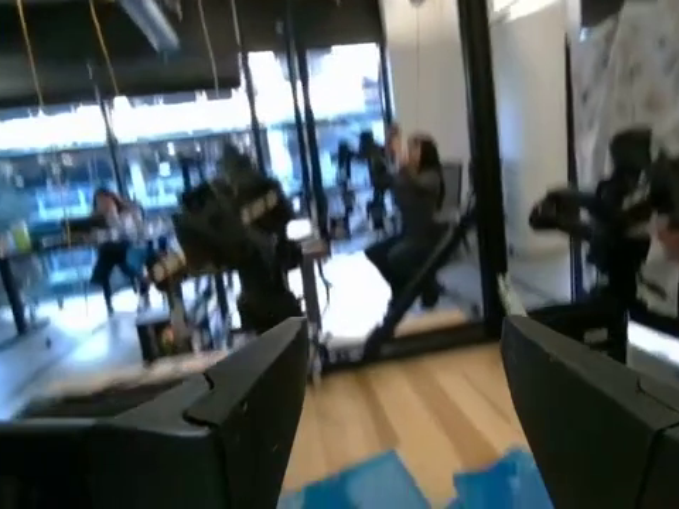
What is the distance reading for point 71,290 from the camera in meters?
3.98

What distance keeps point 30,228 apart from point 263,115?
2.16 meters

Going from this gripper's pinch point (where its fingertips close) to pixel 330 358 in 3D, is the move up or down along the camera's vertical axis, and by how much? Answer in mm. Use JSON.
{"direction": "down", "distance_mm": 151}

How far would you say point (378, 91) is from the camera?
12.037 feet

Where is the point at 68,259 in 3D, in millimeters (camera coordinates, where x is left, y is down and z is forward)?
(2263, 43, 3954)

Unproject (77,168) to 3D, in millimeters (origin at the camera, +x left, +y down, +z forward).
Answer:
(2143, -700, 3870)

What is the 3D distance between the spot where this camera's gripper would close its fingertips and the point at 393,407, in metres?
0.54

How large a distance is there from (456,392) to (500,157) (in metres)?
0.35

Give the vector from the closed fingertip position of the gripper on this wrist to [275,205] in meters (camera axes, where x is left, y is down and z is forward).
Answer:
(0.096, -0.081, 0.469)

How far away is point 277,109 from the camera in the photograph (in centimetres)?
369.1

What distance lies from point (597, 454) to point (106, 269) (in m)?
4.37

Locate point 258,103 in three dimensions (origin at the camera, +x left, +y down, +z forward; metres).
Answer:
(0.641, -1.196, 3.692)

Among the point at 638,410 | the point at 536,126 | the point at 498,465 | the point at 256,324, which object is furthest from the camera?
the point at 536,126

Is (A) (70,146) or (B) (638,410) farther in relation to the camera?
(A) (70,146)

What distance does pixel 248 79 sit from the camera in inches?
144.71

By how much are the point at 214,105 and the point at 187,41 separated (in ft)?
1.76

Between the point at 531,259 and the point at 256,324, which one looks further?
the point at 531,259

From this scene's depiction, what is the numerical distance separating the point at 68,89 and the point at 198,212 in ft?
13.12

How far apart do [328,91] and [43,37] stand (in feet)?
7.48

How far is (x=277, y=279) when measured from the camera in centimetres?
63.7

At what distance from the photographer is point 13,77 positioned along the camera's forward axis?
3775 millimetres

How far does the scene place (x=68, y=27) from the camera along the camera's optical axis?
12.209ft

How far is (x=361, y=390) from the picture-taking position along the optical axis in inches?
26.58

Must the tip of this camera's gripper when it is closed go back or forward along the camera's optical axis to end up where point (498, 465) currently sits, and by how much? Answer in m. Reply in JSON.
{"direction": "forward", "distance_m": 0.315}

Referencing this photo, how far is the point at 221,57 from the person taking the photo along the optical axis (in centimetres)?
373.8

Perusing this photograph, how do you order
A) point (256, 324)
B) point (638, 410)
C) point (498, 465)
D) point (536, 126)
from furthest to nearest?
point (536, 126) → point (256, 324) → point (498, 465) → point (638, 410)

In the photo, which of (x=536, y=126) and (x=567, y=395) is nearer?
(x=567, y=395)
